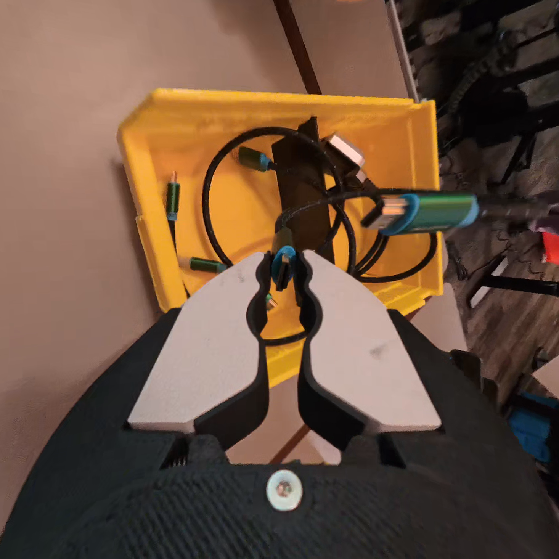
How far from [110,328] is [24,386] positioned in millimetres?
70

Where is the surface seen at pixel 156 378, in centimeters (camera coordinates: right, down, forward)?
(-2.9, 2.3, 7.4)

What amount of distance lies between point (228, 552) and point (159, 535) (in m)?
0.01

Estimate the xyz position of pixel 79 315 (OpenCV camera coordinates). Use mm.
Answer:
(-164, 29, 256)

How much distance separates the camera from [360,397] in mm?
69

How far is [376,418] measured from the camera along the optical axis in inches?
2.54

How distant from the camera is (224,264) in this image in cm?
28.2

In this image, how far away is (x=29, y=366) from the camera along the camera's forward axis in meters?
0.24

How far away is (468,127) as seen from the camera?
1670mm

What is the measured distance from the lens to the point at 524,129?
1.52 meters

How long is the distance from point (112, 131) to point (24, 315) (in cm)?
16.0

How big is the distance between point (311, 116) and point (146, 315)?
22.9 cm

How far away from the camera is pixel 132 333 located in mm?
279

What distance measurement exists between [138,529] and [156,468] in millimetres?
11

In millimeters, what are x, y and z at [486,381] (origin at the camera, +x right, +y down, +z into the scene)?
(368, 179, 541)

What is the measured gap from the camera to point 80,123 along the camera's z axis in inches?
9.48

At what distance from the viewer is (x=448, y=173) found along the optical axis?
1.72 meters

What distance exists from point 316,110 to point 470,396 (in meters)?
0.24
